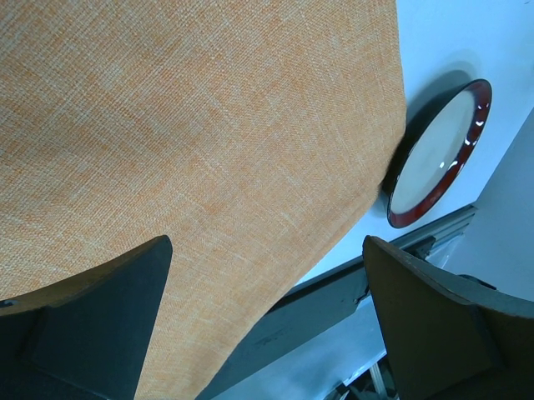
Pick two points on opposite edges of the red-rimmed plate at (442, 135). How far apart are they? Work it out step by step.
Physical span ~ 18.2 cm
Edge pixels: (389, 220), (476, 80)
Span in the image = sqrt((476 - 389)**2 + (220 - 80)**2) = 165 px
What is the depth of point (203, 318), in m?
0.307
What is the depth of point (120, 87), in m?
0.160
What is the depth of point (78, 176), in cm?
17.0
